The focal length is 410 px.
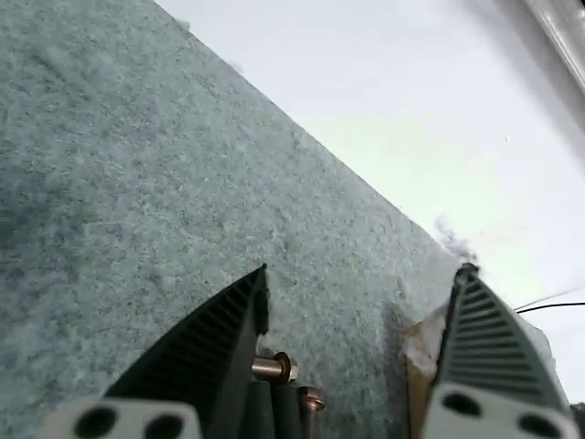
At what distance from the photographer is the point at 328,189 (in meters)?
0.45

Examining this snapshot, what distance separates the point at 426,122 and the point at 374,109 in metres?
0.07

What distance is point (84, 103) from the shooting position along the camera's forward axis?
0.26m

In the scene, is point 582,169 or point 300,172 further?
point 582,169

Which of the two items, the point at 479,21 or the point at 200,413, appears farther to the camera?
the point at 479,21

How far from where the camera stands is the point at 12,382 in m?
0.16

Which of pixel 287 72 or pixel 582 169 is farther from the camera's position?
pixel 582 169

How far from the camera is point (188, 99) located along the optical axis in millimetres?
350

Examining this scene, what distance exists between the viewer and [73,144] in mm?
240

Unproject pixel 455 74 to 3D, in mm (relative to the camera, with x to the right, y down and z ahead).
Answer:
(175, -155, 441)

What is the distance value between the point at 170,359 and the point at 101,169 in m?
0.18

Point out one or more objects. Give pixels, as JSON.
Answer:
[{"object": "thin black wire", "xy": [550, 305]}]

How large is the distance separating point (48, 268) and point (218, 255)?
0.340 ft

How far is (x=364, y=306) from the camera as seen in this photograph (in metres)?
0.37

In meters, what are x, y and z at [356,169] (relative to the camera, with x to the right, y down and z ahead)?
(0.083, -0.065, 0.528)

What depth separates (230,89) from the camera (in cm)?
41.2

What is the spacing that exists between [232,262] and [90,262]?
0.312ft

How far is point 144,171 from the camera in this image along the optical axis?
26.8 centimetres
